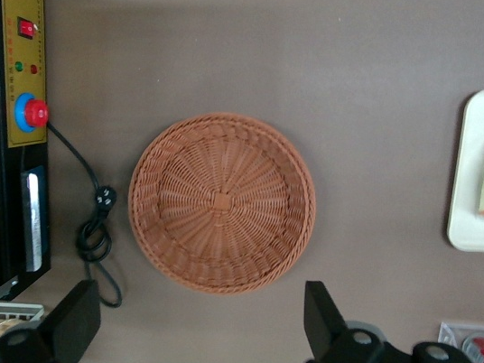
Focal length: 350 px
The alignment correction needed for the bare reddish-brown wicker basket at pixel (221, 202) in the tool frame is 0.1 centimetres left and 6.6 centimetres down.
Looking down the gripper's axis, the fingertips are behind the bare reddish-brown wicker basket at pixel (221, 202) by 41.6 centimetres.
